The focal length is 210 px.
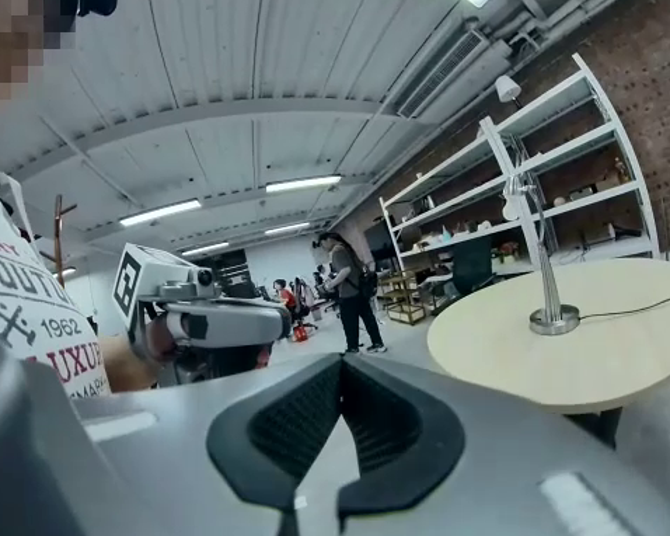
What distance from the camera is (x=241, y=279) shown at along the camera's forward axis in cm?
465.4

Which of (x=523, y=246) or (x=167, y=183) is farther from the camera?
(x=167, y=183)

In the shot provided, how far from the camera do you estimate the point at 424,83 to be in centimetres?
156.3

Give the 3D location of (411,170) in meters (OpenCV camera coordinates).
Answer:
(1.259, -1.606, 3.159)

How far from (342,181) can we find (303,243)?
1.812 m

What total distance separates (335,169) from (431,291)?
2604 mm

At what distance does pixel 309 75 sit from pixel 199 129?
1.228 meters

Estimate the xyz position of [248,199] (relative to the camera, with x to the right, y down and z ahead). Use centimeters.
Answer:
(-150.7, -116.3, 343.8)

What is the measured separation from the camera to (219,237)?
14.538 feet

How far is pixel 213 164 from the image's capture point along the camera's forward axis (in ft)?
7.835

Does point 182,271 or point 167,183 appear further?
point 167,183

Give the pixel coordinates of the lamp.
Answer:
[554,317]

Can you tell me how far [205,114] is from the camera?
4.704ft

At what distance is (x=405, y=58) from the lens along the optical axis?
1.423 metres

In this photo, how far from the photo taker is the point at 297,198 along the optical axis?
4305mm

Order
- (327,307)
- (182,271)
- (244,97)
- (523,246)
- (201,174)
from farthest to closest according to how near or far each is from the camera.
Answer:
(327,307) > (201,174) > (523,246) > (244,97) > (182,271)

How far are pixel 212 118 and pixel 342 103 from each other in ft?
4.331

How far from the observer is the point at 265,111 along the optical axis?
1621 mm
